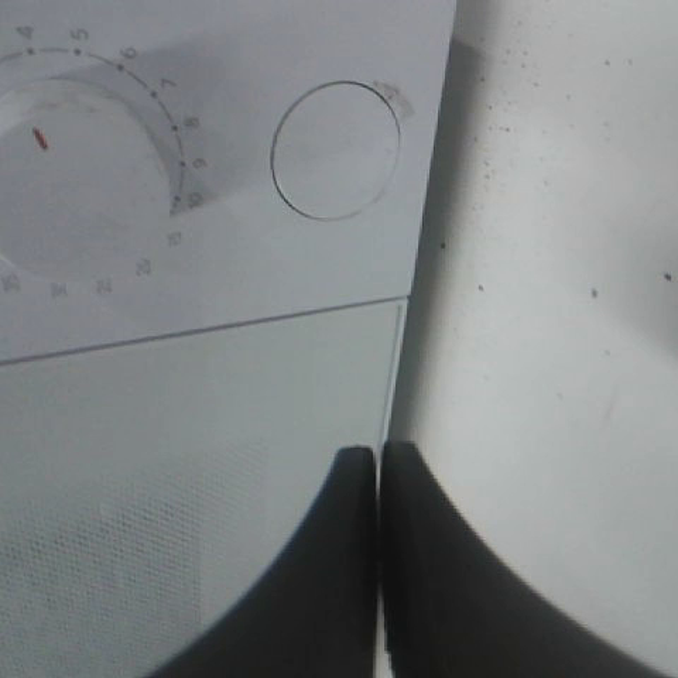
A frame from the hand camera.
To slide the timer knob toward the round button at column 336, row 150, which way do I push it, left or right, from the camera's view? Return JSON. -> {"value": "right"}
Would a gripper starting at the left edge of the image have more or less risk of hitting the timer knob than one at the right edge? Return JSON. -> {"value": "more"}
